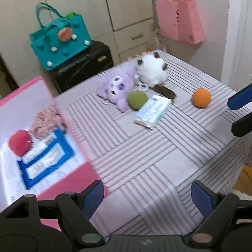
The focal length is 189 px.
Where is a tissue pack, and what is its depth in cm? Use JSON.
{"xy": [153, 110], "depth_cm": 38.0}
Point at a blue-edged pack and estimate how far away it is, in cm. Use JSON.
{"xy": [47, 158], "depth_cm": 33.8}
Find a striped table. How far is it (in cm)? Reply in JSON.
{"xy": [164, 160], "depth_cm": 33.2}
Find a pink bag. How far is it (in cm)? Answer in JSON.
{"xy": [179, 21], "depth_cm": 94.1}
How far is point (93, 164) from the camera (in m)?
0.34
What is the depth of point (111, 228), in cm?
26.8
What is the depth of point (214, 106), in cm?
40.0
